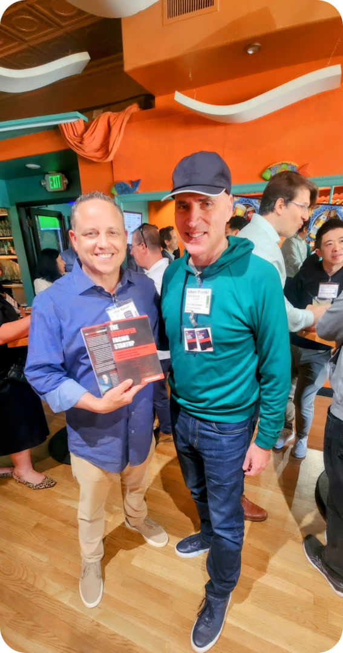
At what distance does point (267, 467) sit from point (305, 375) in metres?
0.85

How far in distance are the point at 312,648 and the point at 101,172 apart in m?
4.82

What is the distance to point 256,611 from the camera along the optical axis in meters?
1.41

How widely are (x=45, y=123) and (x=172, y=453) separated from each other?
4.09 metres

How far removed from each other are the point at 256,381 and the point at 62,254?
7.19 feet

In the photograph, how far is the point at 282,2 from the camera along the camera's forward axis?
228cm

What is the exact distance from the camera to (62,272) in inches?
147

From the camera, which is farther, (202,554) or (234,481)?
(202,554)

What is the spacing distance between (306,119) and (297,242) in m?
1.17

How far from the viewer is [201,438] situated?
3.96 feet

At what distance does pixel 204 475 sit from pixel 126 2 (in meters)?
3.81

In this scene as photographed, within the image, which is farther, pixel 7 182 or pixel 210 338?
pixel 7 182

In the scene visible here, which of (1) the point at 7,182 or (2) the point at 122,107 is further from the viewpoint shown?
(1) the point at 7,182

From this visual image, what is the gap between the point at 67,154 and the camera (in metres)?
4.45

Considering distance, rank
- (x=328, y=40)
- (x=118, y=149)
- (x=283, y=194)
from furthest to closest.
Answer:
(x=118, y=149) > (x=328, y=40) > (x=283, y=194)

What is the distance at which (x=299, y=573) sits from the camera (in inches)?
62.5

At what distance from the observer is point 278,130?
2857 millimetres

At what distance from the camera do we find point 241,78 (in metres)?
2.92

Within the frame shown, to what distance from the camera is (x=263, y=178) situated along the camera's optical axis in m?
3.01

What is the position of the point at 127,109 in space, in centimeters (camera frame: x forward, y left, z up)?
(347, 55, 273)

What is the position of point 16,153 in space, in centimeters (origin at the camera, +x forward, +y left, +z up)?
(450, 252, 282)

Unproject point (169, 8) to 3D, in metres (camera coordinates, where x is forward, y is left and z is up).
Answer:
(2.63, 0.02, 3.03)

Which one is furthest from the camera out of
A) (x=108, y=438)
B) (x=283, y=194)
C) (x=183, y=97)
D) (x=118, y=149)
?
(x=118, y=149)
